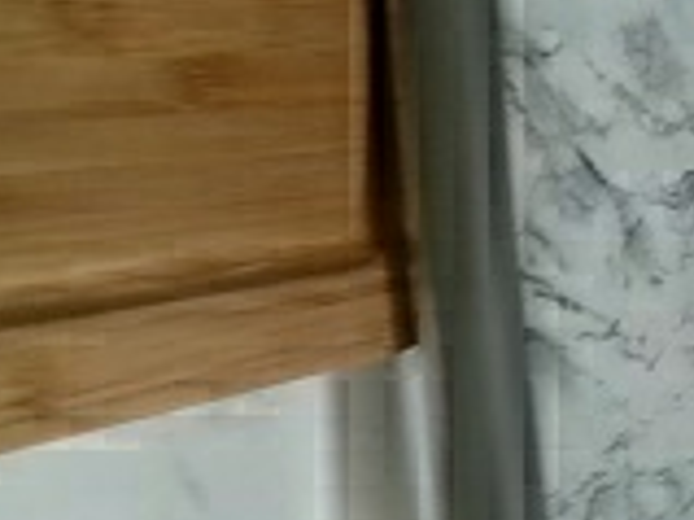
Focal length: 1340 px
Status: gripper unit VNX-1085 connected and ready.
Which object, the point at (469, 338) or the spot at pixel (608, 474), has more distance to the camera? In this photo, of the point at (469, 338) and the spot at pixel (608, 474), the more distant one is the spot at pixel (608, 474).
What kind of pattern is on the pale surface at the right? It has a marble-like pattern of dark grey veins and blotches.
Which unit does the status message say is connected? The connected unit is VNX-1085.
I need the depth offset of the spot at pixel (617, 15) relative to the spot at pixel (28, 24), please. With the spot at pixel (28, 24) set to zero depth, the spot at pixel (617, 15) sits at 12.1cm.
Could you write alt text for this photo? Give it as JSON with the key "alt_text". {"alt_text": "Blurry close-up of a brown wooden object beside a grey strip and a white marbled surface"}
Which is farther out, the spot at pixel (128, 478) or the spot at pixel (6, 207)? Measured from the camera, the farther of the spot at pixel (128, 478) and the spot at pixel (6, 207) is the spot at pixel (128, 478).
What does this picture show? It is a blurry close-up of a wooden object with a grooved edge, next to a grey vertical strip and pale surfaces, one of them marbled.
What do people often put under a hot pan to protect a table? A trivet
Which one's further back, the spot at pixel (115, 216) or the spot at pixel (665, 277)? From the camera's viewpoint, the farther of the spot at pixel (115, 216) and the spot at pixel (665, 277) is the spot at pixel (665, 277).
